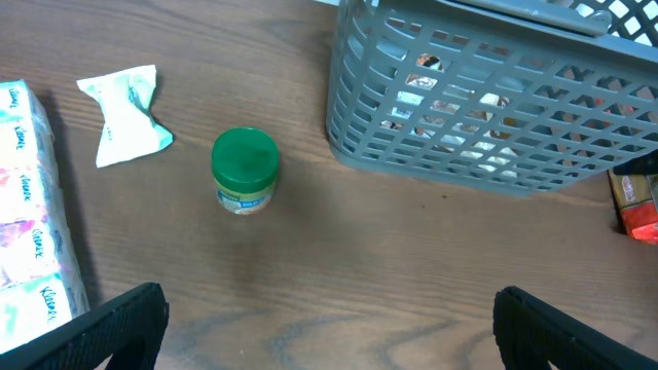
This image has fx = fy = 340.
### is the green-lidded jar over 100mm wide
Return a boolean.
false

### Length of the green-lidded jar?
97mm

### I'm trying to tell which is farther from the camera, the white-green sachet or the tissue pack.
the white-green sachet

